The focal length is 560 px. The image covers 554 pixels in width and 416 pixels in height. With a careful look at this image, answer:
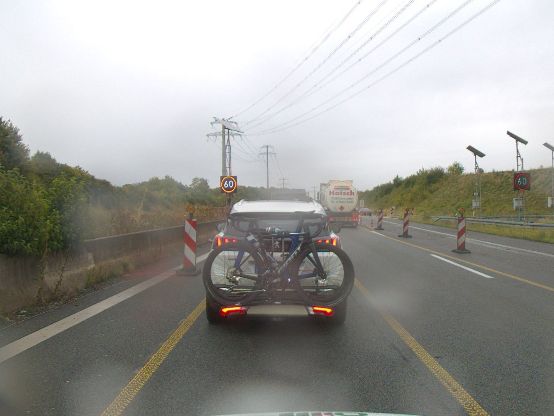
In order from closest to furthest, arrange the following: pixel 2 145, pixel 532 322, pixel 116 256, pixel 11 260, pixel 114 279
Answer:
pixel 532 322 < pixel 11 260 < pixel 114 279 < pixel 116 256 < pixel 2 145

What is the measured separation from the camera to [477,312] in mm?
8118

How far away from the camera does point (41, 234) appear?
8.30 m

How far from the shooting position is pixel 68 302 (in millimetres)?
8856

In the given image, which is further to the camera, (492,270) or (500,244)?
(500,244)

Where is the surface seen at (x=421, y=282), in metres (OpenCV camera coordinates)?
(2.98, 1.46, 11.44)

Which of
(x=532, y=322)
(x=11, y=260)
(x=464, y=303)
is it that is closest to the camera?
(x=532, y=322)

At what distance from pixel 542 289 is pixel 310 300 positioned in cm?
628

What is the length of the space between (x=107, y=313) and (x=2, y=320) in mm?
1284

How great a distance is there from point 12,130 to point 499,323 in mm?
72307

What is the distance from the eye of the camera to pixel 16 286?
812cm

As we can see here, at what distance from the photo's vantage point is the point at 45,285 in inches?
346

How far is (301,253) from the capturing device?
6.00 m

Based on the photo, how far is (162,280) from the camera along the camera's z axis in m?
11.4

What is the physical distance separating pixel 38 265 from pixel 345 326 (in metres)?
5.27

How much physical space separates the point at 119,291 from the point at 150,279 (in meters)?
1.59

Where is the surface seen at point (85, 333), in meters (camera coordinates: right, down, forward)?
(-2.32, 1.44, 6.86)

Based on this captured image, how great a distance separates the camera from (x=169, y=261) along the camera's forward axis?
15.2 metres

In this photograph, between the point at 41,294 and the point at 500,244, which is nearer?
the point at 41,294

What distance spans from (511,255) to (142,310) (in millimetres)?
13509

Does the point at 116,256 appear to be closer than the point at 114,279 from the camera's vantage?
No

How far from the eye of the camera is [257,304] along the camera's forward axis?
5.97m

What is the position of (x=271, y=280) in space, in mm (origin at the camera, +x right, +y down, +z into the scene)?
(-53, 740, 5985)
